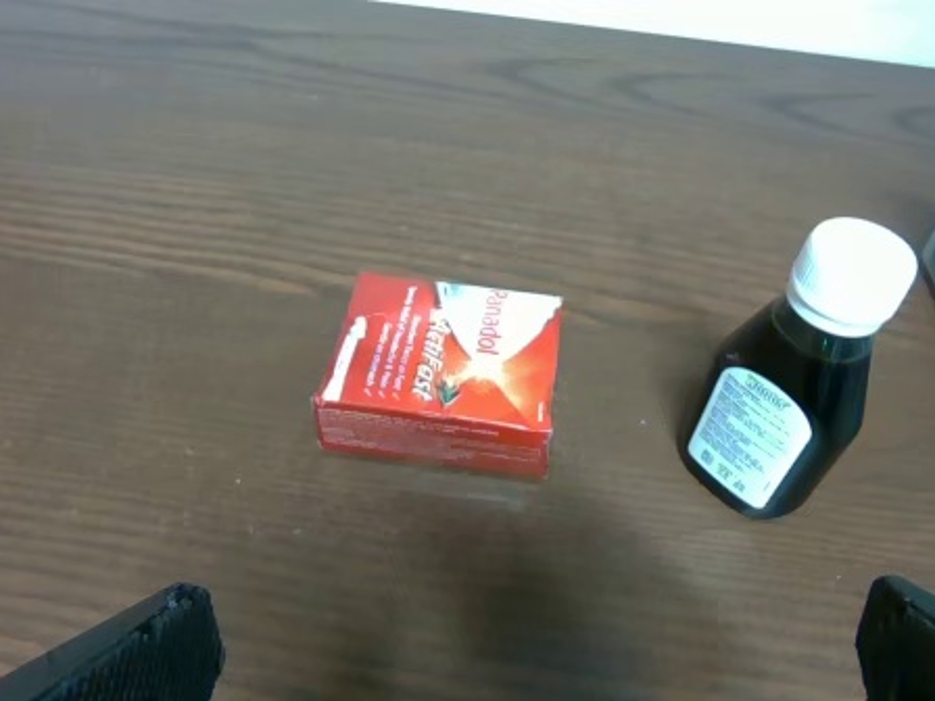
(1) Any idea how wide the white cap is? No need to be exact. Tell me briefly.
Solution: I'd put it at 30 millimetres.
(2) Any idea how wide the red box is? No need to be exact. Tell me briefly.
Solution: I'd put it at 79 millimetres.
(3) I'm trying to tell which is farther from the camera, the red box or the white cap. Tell me briefly.
Solution: The farther one is the red box.
